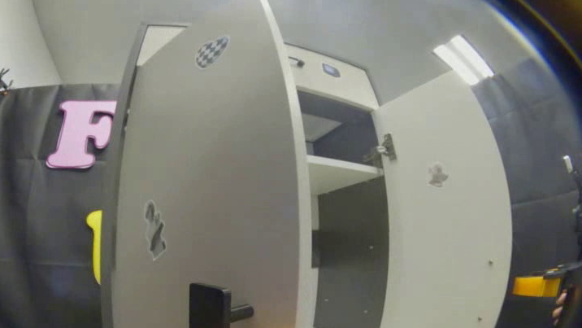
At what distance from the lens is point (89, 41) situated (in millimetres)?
1350

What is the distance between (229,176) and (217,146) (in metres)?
0.031

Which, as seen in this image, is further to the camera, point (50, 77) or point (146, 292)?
point (50, 77)

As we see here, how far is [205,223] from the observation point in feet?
0.555

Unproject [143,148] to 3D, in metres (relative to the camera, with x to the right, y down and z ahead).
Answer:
(-0.157, -0.025, 0.251)

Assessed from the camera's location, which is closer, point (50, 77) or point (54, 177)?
point (54, 177)

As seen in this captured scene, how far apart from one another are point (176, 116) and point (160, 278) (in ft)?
0.565

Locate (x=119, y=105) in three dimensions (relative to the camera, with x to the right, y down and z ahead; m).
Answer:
(-0.226, -0.106, 0.298)

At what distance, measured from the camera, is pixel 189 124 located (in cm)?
21.2

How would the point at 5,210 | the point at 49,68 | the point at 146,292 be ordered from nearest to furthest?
the point at 146,292 → the point at 5,210 → the point at 49,68

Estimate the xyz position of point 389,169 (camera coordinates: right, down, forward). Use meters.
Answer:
(0.205, 0.003, 0.510)

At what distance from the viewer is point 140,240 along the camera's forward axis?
20.9 centimetres

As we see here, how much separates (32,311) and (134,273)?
0.611 m

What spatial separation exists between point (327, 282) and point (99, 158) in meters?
0.786

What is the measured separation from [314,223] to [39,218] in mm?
797

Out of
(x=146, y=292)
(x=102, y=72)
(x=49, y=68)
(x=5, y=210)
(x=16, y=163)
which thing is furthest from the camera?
(x=102, y=72)

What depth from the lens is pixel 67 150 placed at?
1.930ft

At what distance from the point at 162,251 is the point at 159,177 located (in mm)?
79

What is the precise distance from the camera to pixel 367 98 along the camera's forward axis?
1.858 feet

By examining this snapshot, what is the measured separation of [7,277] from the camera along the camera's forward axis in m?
0.306

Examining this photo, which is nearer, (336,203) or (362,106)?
(362,106)

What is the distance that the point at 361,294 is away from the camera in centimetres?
50.9

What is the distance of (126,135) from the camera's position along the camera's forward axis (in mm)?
288
